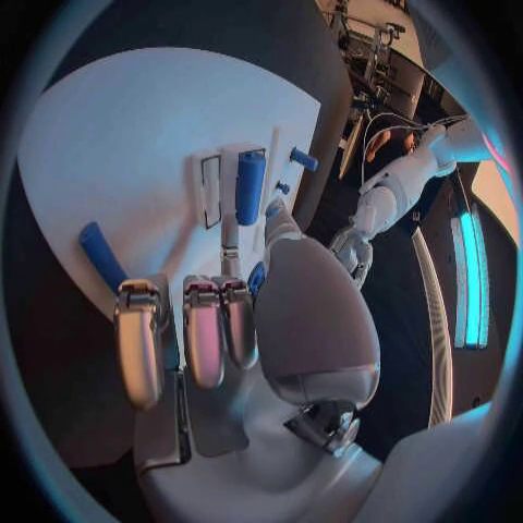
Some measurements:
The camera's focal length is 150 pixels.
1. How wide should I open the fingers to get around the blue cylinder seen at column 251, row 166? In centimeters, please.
It's about 2.5cm across.
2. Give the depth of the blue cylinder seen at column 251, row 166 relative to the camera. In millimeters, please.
About 118mm.
